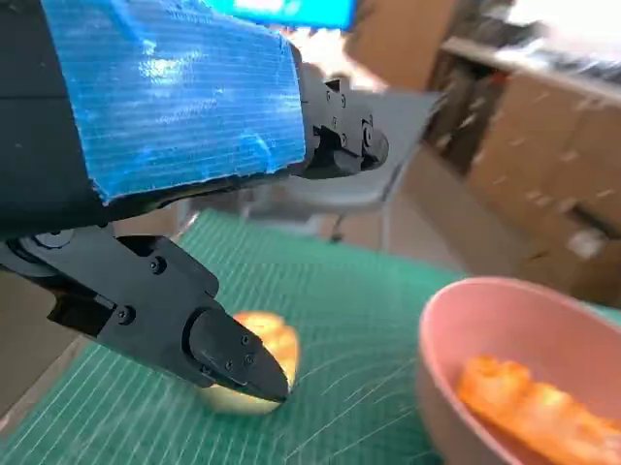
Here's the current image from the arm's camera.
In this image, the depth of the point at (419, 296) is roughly forty-three centimetres.
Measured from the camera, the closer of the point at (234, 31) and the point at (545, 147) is the point at (234, 31).
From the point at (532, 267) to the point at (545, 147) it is sixty-three centimetres.
